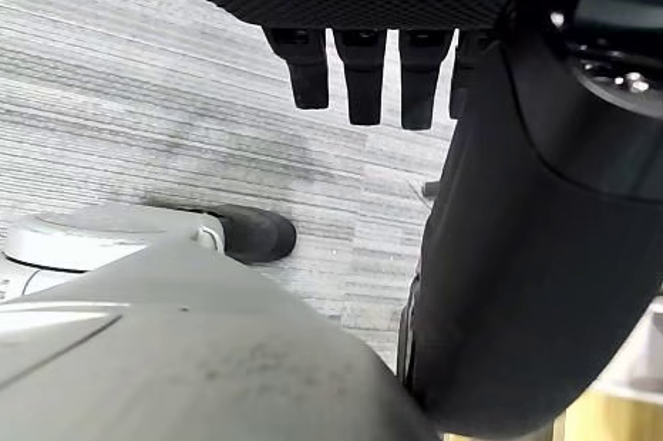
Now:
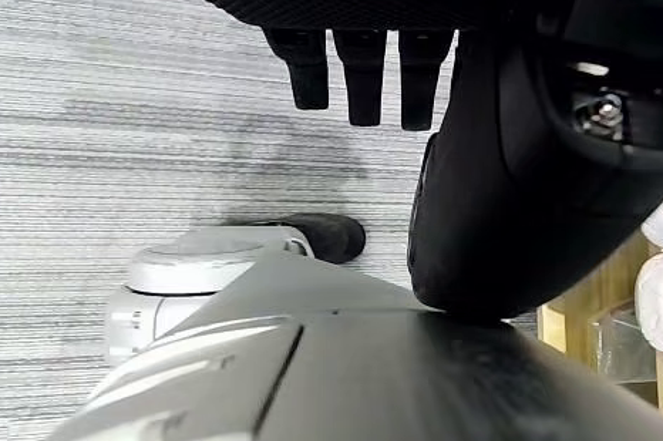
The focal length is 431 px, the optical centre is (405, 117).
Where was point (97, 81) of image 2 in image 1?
[32, 32]
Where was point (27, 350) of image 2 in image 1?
out of view
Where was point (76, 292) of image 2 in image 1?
out of view
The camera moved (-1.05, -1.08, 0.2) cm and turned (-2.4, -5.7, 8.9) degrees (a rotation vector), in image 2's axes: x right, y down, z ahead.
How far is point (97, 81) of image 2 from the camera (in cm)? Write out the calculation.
Match in image 1: (32, 32)
Lens distortion: small
Without the rotation = (32, 32) rotated by (2.4, 5.7, -8.9) degrees = (90, 72)
Shift in y = 72 - 81 = -9 px, too small to triangulate
Estimated depth ≈ 50.2 cm
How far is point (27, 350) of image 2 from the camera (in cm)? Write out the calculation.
Match in image 1: out of view, so can't triangulate
Estimated depth ≈ 47.3 cm
